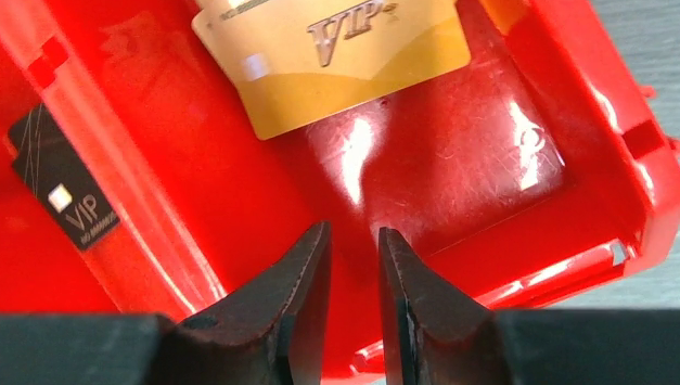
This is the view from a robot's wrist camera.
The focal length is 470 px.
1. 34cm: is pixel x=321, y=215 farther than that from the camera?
no
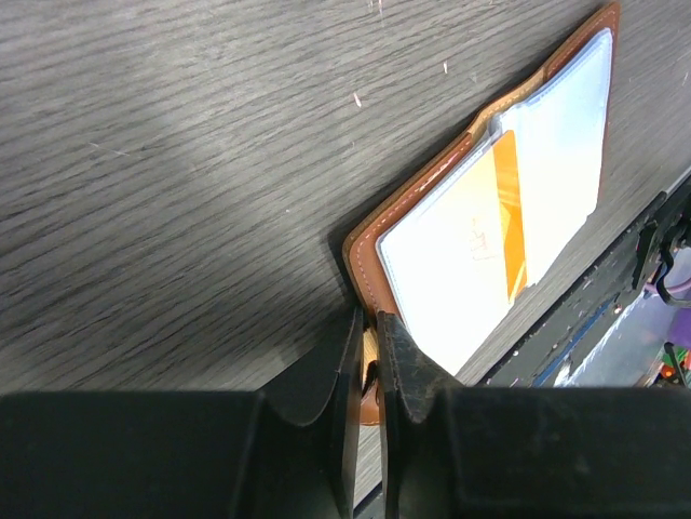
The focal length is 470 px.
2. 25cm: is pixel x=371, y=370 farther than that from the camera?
no
